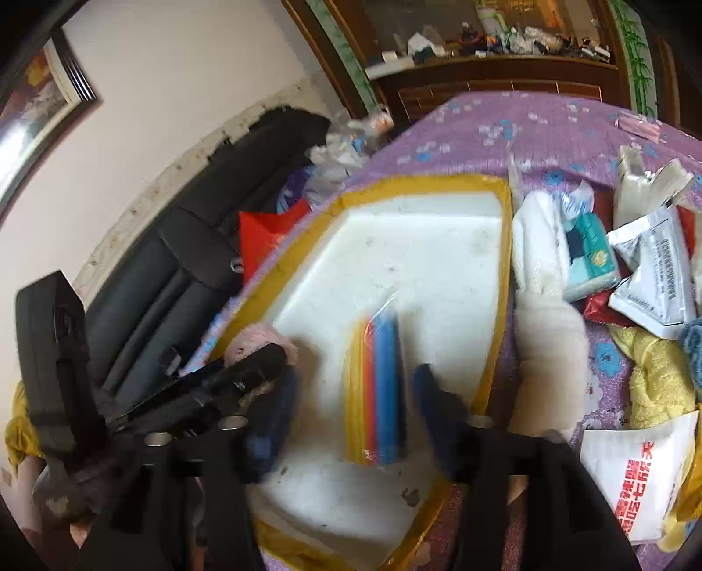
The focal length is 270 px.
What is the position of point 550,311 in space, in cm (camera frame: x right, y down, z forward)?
(11.4, 0.6, 12.8)

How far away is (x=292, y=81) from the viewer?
1.17m

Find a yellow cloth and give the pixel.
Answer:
(654,374)

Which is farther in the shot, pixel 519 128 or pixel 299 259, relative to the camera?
pixel 519 128

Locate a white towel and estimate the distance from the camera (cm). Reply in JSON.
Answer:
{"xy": [540, 272], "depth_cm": 13.8}

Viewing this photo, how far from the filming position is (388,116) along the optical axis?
0.93 m

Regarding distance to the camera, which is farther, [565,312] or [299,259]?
[299,259]

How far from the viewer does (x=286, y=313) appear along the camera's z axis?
0.852 ft

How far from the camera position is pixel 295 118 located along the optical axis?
1.07 m

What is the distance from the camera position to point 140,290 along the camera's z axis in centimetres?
82.4

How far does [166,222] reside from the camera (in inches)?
33.73

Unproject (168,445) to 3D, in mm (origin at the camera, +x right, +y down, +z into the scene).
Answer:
(-59, 46, 63)

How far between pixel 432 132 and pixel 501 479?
0.51 m

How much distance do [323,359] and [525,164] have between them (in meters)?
0.33

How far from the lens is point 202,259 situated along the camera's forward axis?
2.982 ft

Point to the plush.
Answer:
[257,341]

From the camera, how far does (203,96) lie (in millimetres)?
888

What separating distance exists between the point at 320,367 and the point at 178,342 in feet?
3.11

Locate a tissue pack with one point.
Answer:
[590, 259]

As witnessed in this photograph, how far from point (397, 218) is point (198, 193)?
995 mm

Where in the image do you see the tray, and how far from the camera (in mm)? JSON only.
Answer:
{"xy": [421, 246], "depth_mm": 238}

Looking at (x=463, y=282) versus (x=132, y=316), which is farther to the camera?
(x=132, y=316)
